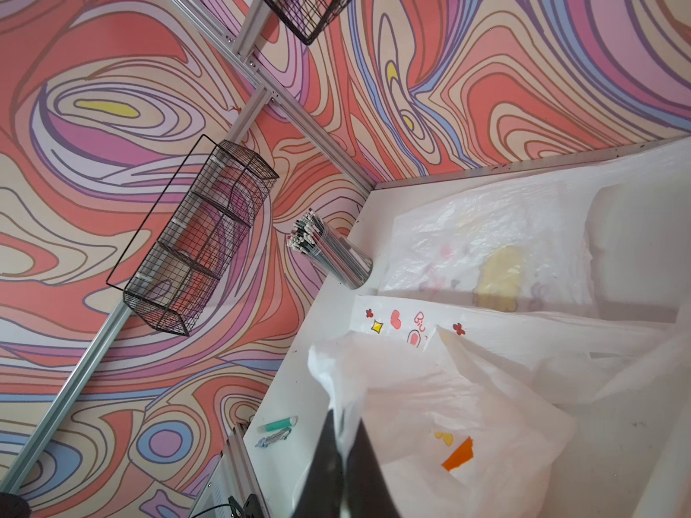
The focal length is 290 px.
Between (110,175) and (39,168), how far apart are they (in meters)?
0.106

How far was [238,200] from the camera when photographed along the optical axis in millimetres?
701

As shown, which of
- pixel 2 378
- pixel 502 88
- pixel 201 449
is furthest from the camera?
pixel 201 449

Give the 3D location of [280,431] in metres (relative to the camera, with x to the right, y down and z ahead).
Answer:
(-0.141, 0.347, 0.624)

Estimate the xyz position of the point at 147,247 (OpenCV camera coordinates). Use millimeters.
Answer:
(-436, -22, 631)

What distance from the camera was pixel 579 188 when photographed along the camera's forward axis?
0.382m

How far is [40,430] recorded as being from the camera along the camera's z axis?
55.5 cm

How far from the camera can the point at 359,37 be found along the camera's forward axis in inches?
19.63

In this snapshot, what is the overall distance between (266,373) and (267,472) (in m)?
0.244

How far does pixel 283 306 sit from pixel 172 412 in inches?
13.61

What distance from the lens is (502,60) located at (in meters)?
0.414

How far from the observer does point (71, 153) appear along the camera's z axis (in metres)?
0.552

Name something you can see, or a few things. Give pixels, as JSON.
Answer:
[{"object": "film", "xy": [457, 403]}]

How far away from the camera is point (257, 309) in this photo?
30.34 inches

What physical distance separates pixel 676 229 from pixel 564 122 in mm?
207

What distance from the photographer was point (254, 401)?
792 mm

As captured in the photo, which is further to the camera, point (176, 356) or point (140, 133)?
point (176, 356)

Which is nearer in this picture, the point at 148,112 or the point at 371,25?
the point at 371,25
